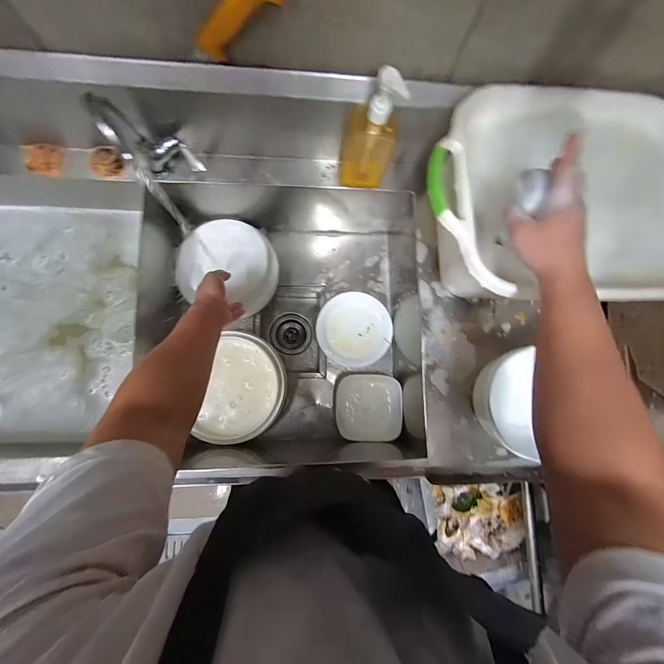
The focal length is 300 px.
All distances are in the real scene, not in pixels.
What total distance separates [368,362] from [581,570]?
0.550 metres

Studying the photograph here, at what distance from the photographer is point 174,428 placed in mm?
363

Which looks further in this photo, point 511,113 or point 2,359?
point 2,359

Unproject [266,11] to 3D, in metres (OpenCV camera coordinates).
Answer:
(-0.083, -0.406, 0.384)

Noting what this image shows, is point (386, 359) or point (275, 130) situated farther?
point (386, 359)

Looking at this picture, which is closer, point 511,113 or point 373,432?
point 511,113

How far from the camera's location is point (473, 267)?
438 millimetres

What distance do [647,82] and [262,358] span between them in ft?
2.988

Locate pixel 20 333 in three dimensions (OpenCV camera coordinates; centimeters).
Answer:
(-66.7, 0.4, 65.0)

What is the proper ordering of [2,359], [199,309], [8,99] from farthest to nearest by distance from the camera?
[2,359] → [8,99] → [199,309]

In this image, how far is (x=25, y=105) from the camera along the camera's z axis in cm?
57.6

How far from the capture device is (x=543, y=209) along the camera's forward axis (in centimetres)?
37.8

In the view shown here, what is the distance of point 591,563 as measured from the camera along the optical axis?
0.248 meters

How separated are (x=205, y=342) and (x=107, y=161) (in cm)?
42.4

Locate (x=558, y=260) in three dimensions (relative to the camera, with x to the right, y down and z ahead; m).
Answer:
(0.271, -0.086, 0.363)

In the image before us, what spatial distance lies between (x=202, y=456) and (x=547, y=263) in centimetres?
71.0

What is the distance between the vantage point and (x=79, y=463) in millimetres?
255

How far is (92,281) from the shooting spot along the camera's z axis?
26.65 inches

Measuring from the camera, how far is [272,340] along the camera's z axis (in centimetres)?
86.6

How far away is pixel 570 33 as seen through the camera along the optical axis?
16.92 inches

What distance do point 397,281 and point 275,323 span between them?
14.12 inches

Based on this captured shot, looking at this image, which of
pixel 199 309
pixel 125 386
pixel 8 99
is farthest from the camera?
pixel 8 99

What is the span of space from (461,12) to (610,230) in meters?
0.452
